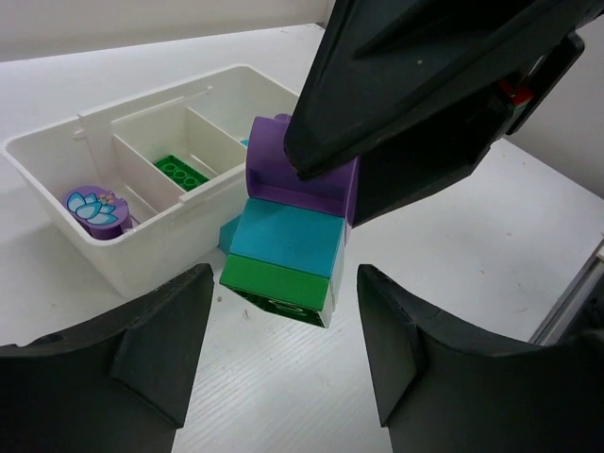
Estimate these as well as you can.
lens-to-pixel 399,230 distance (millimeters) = 431
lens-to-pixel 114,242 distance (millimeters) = 238
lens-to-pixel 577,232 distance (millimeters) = 497
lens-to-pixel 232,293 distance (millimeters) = 333
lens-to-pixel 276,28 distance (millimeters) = 767
